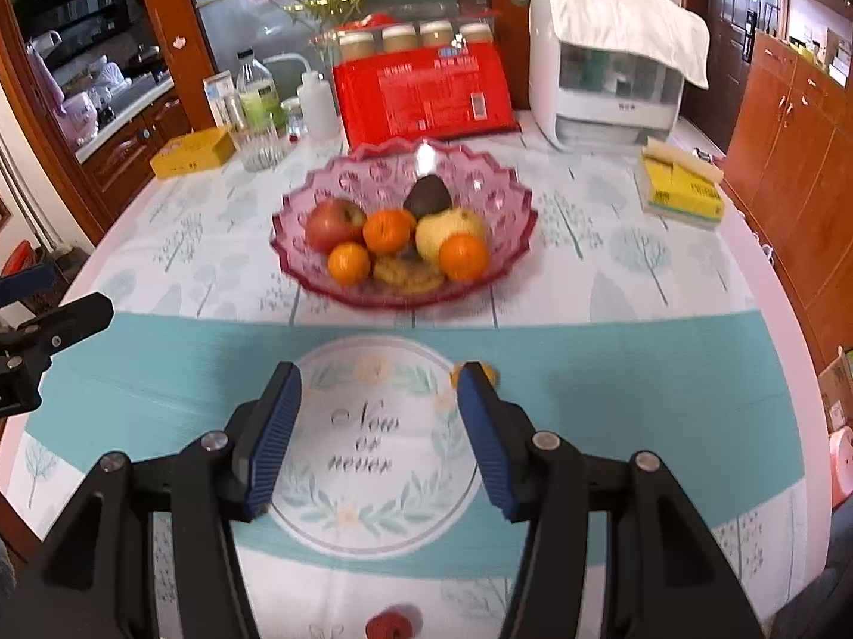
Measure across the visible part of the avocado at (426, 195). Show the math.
Real size ~ 5.4 cm
Endpoints: (403, 203), (448, 189)
Size in the image = sqrt((448 - 403)**2 + (203 - 189)**2) = 47 px
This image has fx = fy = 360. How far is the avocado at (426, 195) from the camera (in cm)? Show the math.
Distance from the camera = focal length * real size / size in the image = 360 * 5.4 / 47 = 41.4 cm
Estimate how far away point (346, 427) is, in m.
0.291
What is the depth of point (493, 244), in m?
0.363
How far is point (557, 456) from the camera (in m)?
0.069
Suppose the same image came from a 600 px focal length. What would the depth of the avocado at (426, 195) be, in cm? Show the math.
Distance from the camera = focal length * real size / size in the image = 600 * 5.4 / 47 = 68.9 cm
